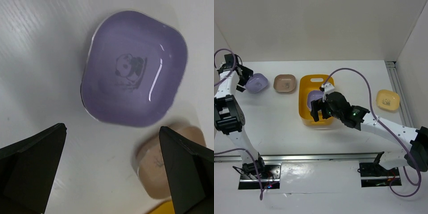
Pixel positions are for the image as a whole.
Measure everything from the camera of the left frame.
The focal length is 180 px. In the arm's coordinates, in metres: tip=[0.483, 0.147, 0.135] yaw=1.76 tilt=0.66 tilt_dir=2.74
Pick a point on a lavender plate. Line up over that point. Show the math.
Lavender plate: pixel (134, 67)
Where the gripper would land: (83, 96)
Error right in the image ≈ 0.078 m
Error up in the image ≈ 0.036 m
Image right, in the arm's axes = (cos(yaw), sin(yaw)) = (cos(1.76), sin(1.76)) = (-0.188, 0.982)
Image up, in the arm's axes = (-sin(yaw), cos(yaw)) = (-0.982, -0.188)
Move = error right × image right + error up × image up = 0.078 × (-0.188, 0.982) + 0.036 × (-0.982, -0.188) = (-0.050, 0.070) m
New position = tip + move = (0.483, 0.147) + (-0.050, 0.070) = (0.433, 0.217) m
Length of the move = √((-0.050)² + 0.070²) = 0.086 m
Lined up to begin with (within 0.02 m)? 0.086 ≥ 0.02, so no
